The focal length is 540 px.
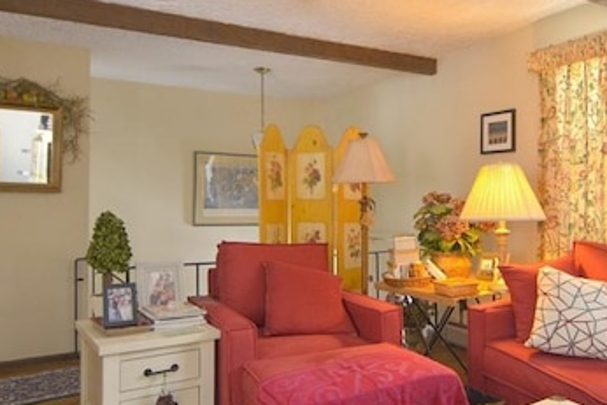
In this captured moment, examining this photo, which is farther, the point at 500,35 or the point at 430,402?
the point at 500,35

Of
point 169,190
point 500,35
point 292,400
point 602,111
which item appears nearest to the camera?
point 292,400

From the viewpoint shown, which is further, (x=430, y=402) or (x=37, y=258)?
(x=37, y=258)

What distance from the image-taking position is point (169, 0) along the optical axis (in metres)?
3.31

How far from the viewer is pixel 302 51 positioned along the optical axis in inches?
155

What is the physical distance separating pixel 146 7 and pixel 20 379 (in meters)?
2.49

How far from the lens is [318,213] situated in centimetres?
435

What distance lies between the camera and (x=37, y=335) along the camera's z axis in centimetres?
415

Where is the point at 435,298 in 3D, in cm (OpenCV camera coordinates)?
(76, 55, 296)

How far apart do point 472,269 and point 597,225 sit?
110 cm

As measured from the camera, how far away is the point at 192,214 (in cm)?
573

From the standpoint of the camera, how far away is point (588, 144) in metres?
2.93

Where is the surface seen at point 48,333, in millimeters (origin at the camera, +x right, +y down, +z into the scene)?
(-1782, 940, 4176)

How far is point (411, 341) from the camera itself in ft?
13.7

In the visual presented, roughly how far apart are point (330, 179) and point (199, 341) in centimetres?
219

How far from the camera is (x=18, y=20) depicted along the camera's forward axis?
3648 mm

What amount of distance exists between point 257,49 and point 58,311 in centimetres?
236

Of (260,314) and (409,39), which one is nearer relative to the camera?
(260,314)

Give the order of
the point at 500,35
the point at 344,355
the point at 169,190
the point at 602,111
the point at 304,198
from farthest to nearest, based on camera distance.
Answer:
the point at 169,190 > the point at 304,198 > the point at 500,35 > the point at 602,111 > the point at 344,355

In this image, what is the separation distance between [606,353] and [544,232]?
1257 millimetres

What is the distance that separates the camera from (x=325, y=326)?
9.06 feet

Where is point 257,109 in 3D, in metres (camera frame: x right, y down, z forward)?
(-0.48, -1.03, 6.06)

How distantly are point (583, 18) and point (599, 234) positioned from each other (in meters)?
1.31
